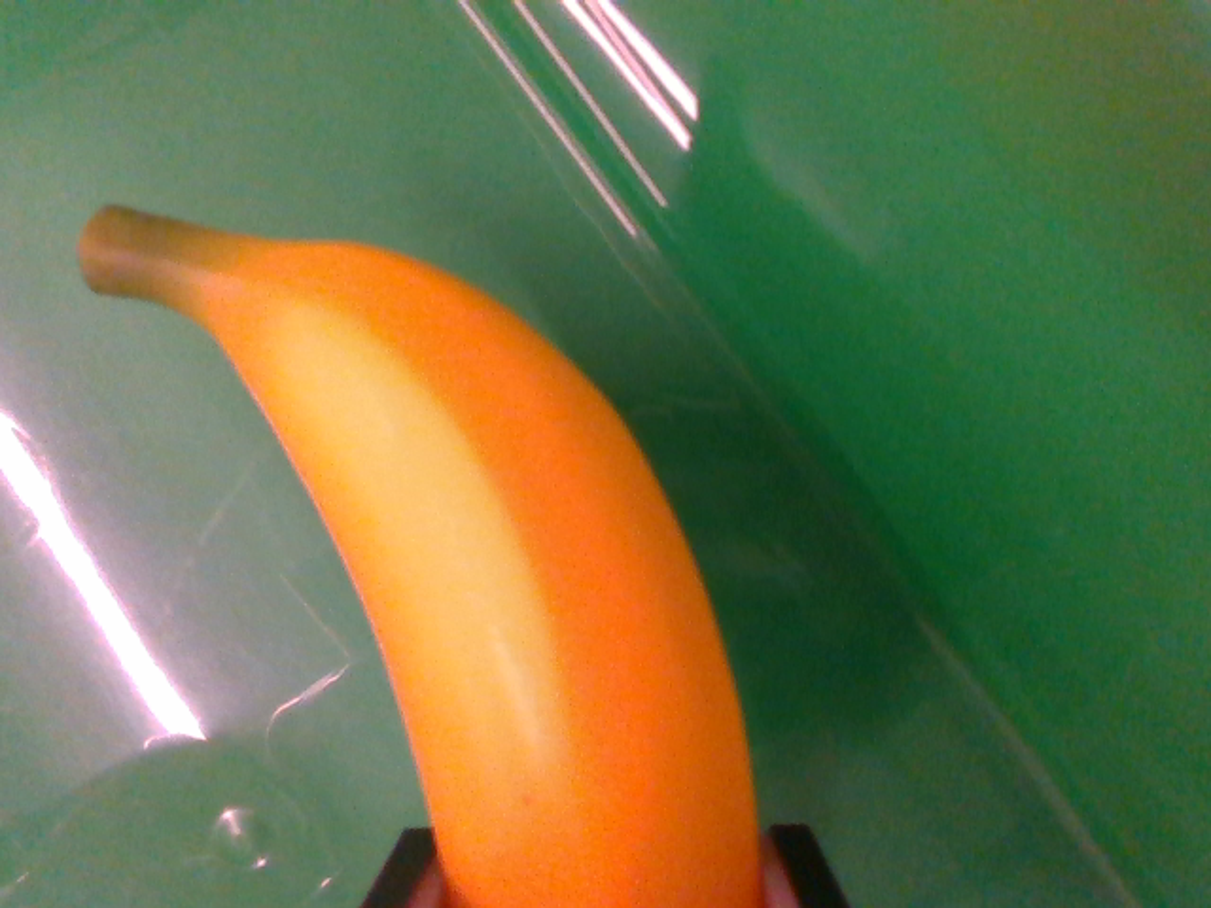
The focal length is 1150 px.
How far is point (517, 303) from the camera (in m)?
0.19
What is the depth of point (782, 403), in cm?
18.8
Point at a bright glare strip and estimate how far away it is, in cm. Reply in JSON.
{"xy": [19, 468], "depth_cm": 19.5}
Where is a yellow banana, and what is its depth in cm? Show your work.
Pixel: (502, 524)
Endpoints: (362, 597), (632, 440)
Size in pixels = sqrt((632 - 362)**2 + (597 - 440)**2) = 312 px
Physical size ~ 3.4 cm
Depth = focal length * physical size / size in pixels = 1150 * 3.4 / 312 = 12.5 cm
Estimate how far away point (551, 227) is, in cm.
18.9
